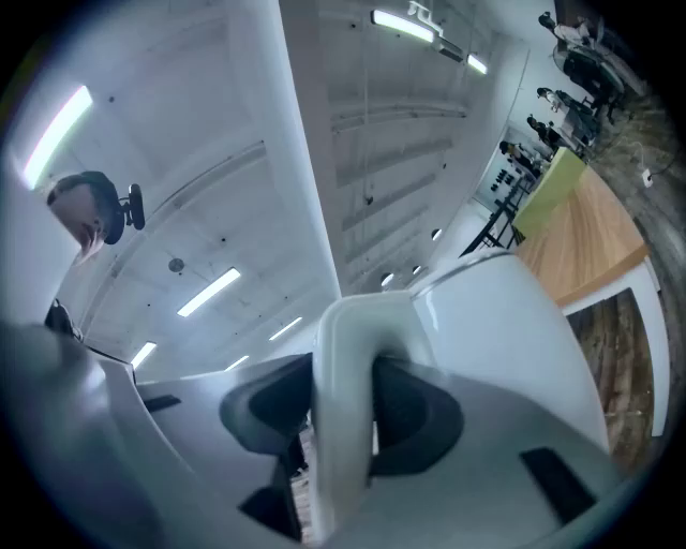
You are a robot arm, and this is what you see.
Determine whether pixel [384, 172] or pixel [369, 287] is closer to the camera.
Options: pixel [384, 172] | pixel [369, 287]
pixel [384, 172]

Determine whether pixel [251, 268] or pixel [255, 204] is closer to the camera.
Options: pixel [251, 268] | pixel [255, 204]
pixel [255, 204]

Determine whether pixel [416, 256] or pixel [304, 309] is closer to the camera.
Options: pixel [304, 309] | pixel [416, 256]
pixel [304, 309]

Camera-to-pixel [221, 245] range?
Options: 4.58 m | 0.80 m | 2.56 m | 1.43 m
2.56 m

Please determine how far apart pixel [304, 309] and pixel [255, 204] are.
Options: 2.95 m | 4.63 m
4.63 m

